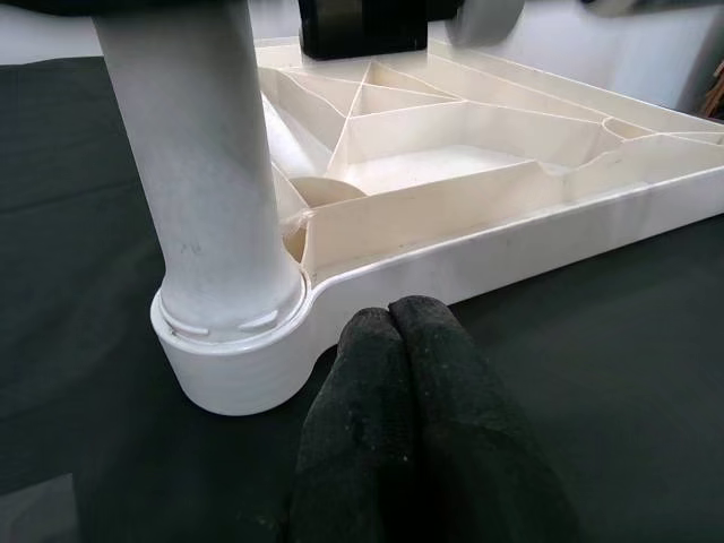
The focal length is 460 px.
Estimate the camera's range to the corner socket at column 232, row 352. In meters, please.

0.141 m

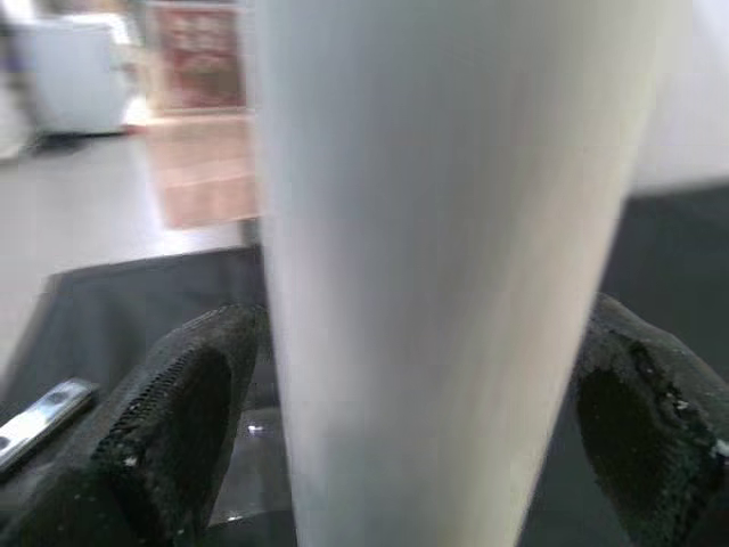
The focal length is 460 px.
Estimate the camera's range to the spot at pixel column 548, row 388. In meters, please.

0.067 m

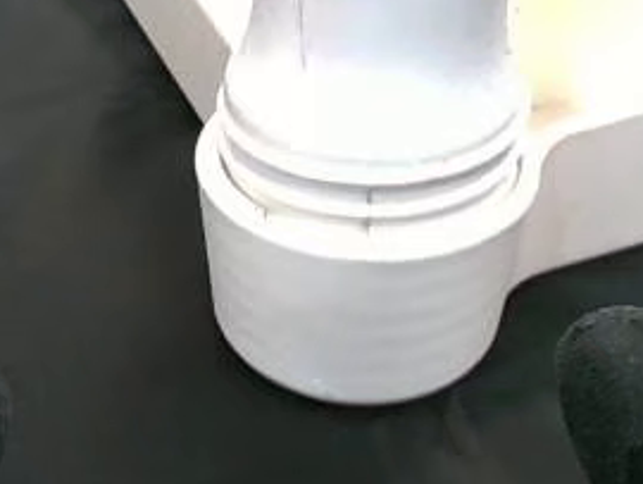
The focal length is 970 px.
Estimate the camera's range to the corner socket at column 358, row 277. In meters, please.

0.152 m

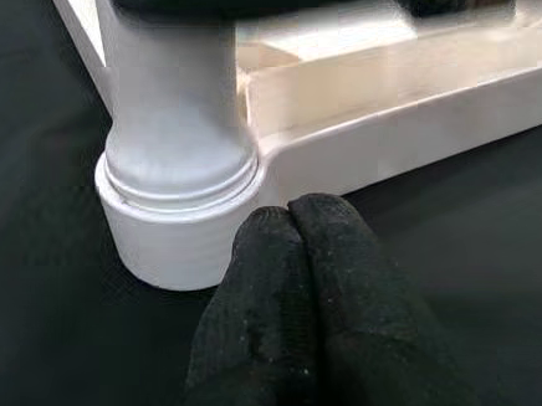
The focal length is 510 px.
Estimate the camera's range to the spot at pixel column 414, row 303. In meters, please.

0.065 m

